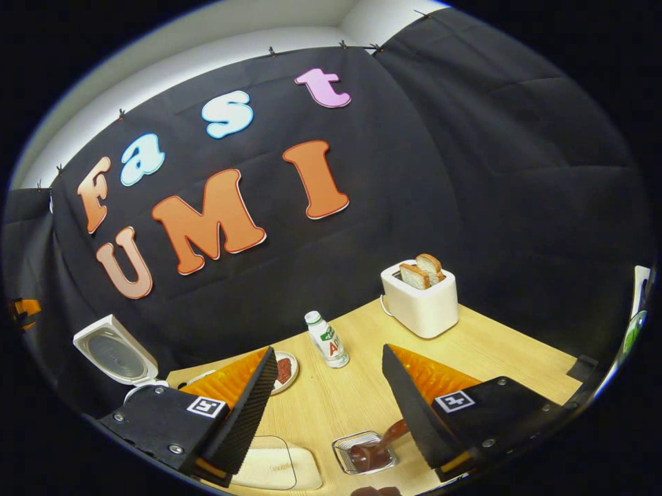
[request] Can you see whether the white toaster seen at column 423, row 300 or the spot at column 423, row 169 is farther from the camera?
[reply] spot at column 423, row 169
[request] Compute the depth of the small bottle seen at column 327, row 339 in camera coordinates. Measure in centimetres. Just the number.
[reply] 44.4
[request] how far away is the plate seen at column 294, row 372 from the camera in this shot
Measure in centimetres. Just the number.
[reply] 47.8
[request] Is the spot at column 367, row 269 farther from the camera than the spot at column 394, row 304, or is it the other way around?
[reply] spot at column 367, row 269
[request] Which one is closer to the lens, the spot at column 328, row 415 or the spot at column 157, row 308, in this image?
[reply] spot at column 328, row 415
